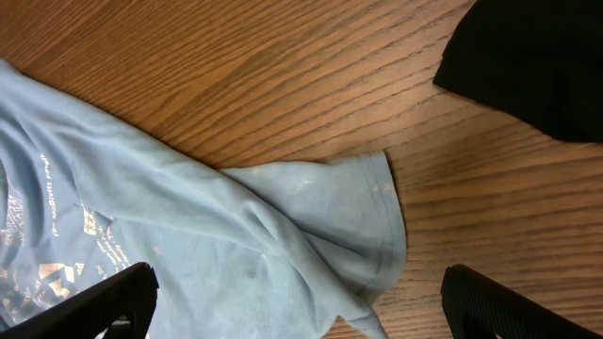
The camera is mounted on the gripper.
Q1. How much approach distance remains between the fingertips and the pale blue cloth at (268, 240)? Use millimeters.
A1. 121mm along the approach axis.

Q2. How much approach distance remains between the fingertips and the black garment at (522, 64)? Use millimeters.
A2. 92mm along the approach axis.

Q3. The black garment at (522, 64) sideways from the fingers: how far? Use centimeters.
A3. About 11.4cm to the right, I think.

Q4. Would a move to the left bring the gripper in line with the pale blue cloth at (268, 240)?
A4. Yep

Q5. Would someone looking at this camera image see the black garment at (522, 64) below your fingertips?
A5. Nope.

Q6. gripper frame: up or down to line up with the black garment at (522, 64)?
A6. For pointing at the black garment at (522, 64), the required vertical shift in the tool frame is up.

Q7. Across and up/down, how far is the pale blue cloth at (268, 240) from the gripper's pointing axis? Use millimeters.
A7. Move the gripper 24mm to the left and 78mm down.

